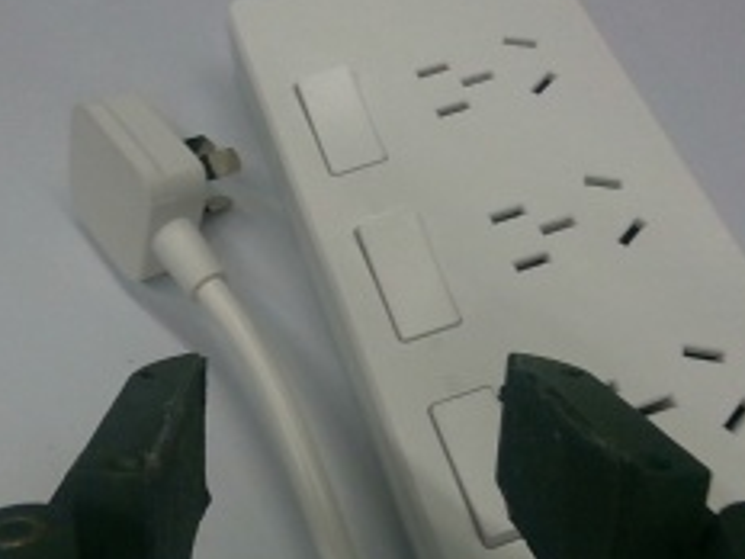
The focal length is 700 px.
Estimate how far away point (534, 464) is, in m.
0.089
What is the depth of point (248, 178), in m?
0.194
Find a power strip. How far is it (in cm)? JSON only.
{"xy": [512, 229], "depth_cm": 15.4}
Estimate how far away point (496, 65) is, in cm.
17.0
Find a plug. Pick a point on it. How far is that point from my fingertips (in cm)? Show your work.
Where the fingertips would meet: at (346, 406), depth ≈ 11.2 cm
Plug: at (142, 171), depth ≈ 15.3 cm
Ahead = object depth - fingertip depth = 15.3 - 11.2 = 4.1 cm
Right of the fingertips ≈ -4.1 cm
Down from the fingertips ≈ -4.9 cm
Distance = √(ahead² + right² + down²) = √(4.1² + (-4.1)² + (-4.9)²) = 7.6 cm
